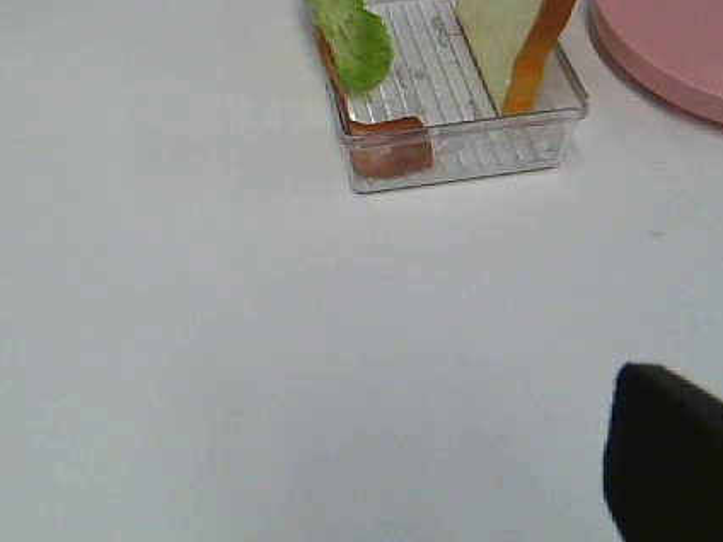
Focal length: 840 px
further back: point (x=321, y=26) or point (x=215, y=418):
Point (x=321, y=26).
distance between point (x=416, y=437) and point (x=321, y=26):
25.8 cm.
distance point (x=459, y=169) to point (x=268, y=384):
16.5 cm.
